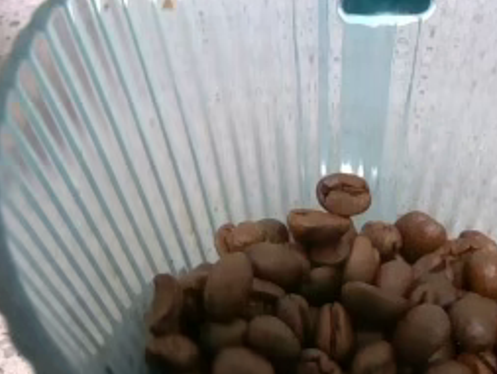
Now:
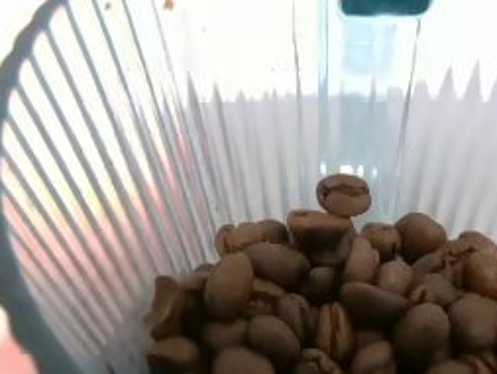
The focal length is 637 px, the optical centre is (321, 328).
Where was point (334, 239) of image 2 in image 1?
moved
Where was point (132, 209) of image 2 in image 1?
moved
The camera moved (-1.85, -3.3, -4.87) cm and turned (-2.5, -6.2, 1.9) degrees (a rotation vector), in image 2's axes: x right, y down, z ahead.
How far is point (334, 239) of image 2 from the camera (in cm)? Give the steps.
In image 1: it moved, so can't triangulate
Depth ≈ 12.3 cm
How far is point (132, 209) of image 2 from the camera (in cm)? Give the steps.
In image 1: it moved, so can't triangulate
Depth ≈ 10.8 cm
